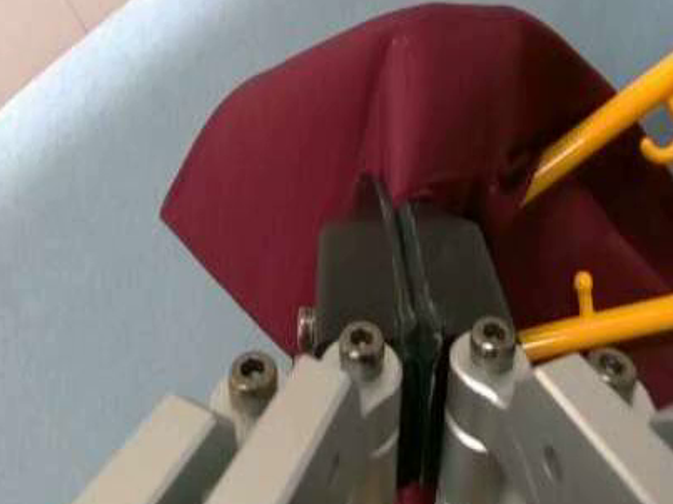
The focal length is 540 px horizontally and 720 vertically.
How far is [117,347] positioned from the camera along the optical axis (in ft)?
1.59

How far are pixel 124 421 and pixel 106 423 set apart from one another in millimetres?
16

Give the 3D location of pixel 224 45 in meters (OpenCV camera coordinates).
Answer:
(-0.097, -0.134, 0.458)

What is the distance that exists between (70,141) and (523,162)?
0.40 metres

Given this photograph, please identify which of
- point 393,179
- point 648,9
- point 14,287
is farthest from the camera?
point 648,9

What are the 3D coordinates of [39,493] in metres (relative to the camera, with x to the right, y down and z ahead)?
(-0.268, 0.162, 0.490)

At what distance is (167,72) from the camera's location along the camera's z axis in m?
0.45

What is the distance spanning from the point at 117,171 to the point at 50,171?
51 millimetres

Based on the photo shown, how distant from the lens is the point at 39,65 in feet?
1.70

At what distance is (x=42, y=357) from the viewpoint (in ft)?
1.52

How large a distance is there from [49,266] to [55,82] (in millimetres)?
119

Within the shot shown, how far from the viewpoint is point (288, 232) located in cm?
15.1

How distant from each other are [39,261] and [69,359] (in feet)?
0.23

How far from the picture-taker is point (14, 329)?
0.45 metres

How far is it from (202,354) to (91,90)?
0.20m

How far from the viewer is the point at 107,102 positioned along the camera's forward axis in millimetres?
441

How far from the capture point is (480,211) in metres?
0.13

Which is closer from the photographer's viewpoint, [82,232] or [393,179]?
[393,179]

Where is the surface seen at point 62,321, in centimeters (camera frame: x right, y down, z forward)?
(-23.4, 4.4, 46.2)

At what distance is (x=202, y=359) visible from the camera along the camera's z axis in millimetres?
520

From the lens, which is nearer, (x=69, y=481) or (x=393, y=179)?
(x=393, y=179)

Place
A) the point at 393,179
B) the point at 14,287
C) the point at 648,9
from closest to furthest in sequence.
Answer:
the point at 393,179, the point at 14,287, the point at 648,9
